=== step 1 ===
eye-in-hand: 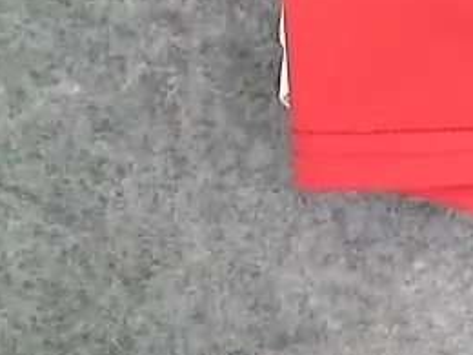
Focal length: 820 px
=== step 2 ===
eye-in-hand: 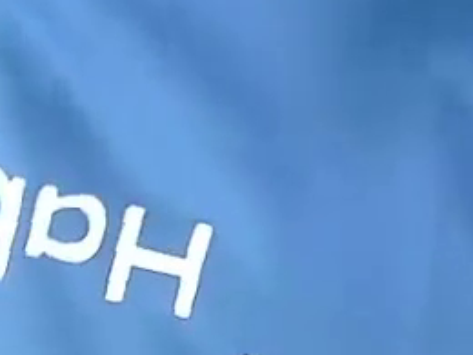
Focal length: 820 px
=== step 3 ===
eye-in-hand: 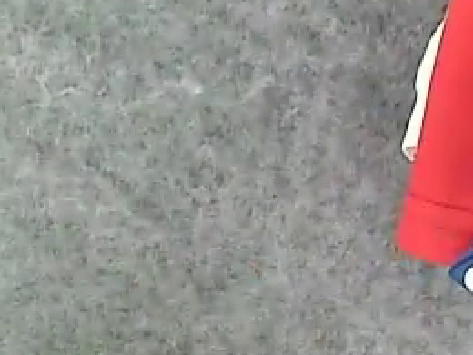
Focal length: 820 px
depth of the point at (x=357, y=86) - 24 centimeters
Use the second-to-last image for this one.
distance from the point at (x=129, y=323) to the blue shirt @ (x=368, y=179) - 7 centimeters
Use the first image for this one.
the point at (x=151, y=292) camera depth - 26 centimeters
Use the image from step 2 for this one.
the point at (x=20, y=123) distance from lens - 19 centimeters
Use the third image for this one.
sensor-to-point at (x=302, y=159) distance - 24 centimeters
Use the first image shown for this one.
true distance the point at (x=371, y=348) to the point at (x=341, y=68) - 10 centimeters
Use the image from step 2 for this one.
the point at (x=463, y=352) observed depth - 18 centimeters
